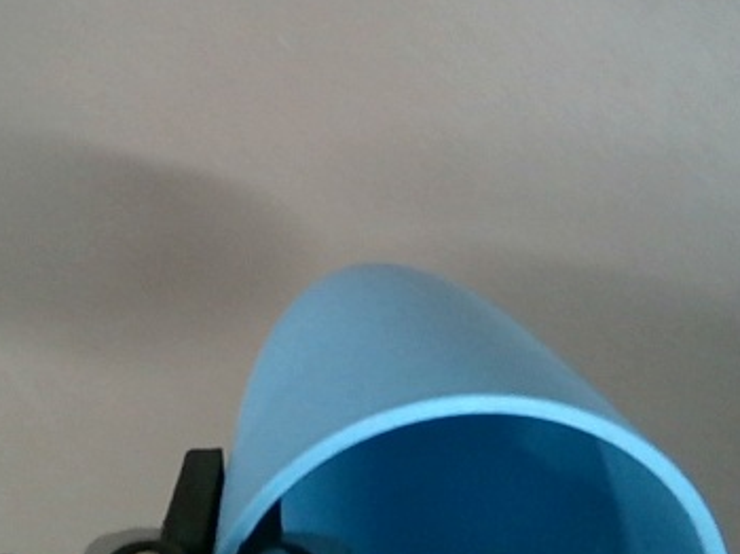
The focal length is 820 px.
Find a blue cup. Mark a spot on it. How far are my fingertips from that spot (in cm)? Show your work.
Where the fingertips would meet: at (230, 532), depth: about 16.4 cm
Blue cup: at (502, 493), depth: about 18.0 cm
Ahead = object depth - fingertip depth = 18.0 - 16.4 = 1.6 cm
Right of the fingertips: about 5.9 cm
Down from the fingertips: about -0.3 cm
Straight-line distance = sqrt(ahead^2 + right^2 + down^2) = sqrt(1.6^2 + 5.9^2 + (-0.3)^2) = 6.1 cm
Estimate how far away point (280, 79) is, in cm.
28.8
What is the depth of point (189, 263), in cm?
30.4
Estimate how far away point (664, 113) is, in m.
0.293
